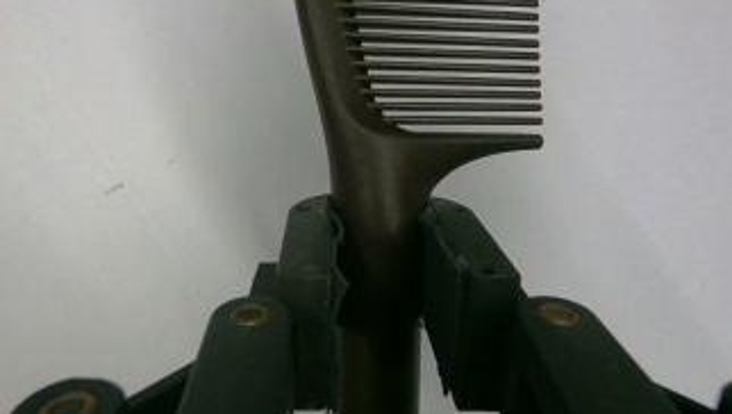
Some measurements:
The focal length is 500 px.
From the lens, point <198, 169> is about 15.5cm away.
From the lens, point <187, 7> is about 16.1cm away.
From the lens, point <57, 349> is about 14.2cm away.
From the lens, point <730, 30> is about 19.7cm away.
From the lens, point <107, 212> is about 14.9cm away.
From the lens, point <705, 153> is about 18.9cm away.
